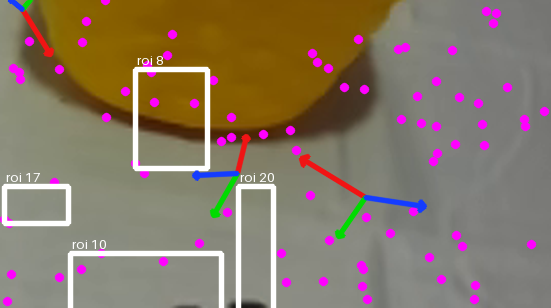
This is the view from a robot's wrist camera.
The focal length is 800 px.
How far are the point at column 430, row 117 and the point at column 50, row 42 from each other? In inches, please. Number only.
7.9
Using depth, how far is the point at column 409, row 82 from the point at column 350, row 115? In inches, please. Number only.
2.1
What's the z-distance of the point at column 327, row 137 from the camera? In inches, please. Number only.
15.4
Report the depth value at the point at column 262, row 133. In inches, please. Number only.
15.0
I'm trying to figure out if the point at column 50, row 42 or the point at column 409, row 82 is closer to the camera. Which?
point at column 50, row 42
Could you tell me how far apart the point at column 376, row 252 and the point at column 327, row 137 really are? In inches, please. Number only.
2.7
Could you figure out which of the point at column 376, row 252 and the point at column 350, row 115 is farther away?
point at column 350, row 115
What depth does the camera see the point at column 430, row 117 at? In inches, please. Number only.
16.6
